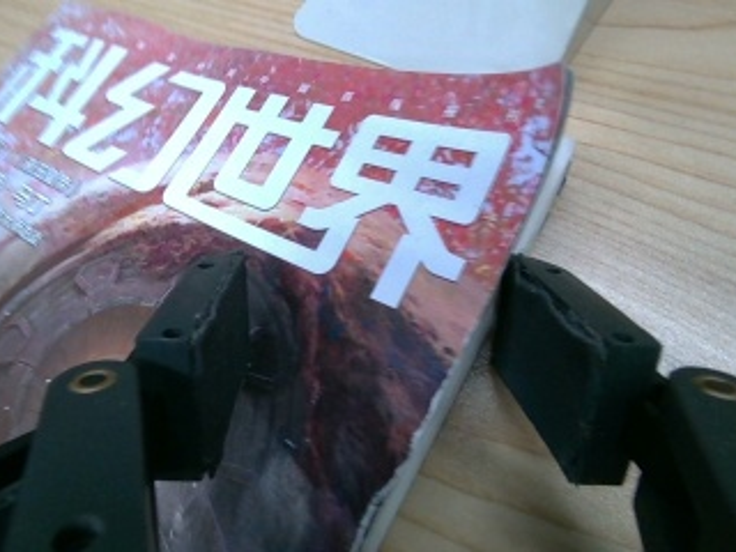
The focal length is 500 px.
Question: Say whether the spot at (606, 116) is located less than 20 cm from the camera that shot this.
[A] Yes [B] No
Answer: [A]

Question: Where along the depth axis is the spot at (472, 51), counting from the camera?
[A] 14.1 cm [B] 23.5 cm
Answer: [A]

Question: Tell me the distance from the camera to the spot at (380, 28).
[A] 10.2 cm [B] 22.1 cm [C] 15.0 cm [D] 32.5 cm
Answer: [C]

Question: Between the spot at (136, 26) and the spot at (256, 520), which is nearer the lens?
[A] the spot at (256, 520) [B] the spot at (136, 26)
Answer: [A]

